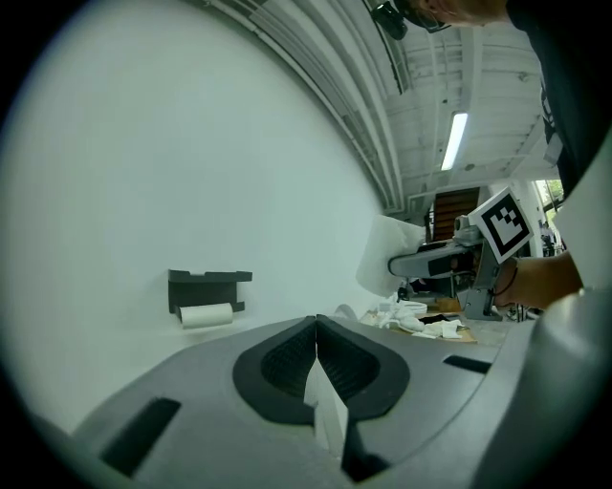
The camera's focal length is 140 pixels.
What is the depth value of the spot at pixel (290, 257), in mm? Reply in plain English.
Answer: The camera is separated from the spot at pixel (290, 257) by 564 mm.
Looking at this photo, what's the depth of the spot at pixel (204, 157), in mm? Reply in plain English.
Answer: In this image, the depth of the spot at pixel (204, 157) is roughly 314 mm.
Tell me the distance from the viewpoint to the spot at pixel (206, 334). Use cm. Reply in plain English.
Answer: The spot at pixel (206, 334) appears at a camera distance of 28.8 cm.
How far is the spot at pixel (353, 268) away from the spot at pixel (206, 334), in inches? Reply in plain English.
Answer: A string stretched from the spot at pixel (353, 268) to the spot at pixel (206, 334) would measure 40.1 in.
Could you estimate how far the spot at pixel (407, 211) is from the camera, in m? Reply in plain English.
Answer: Along the camera's viewing axis, the spot at pixel (407, 211) is 3.685 m out.
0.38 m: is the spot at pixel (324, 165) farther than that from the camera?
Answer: Yes
